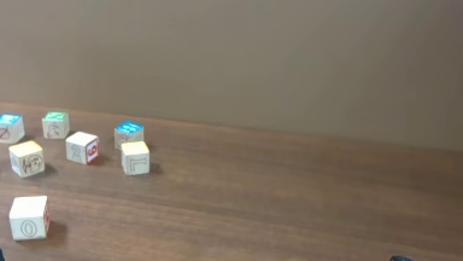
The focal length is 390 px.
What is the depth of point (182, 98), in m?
0.64
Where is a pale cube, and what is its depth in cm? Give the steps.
Position in the image: (28, 215)
Endpoints: (28, 197), (31, 238)
Size in the image = √((31 - 28)² + (238 - 197)²) = 41 px
True size ≈ 3.8 cm
Distance from the camera = focal length · true size / size in the image = 390 · 3.8 / 41 = 36.1 cm
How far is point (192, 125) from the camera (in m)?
0.63
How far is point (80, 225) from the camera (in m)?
0.39
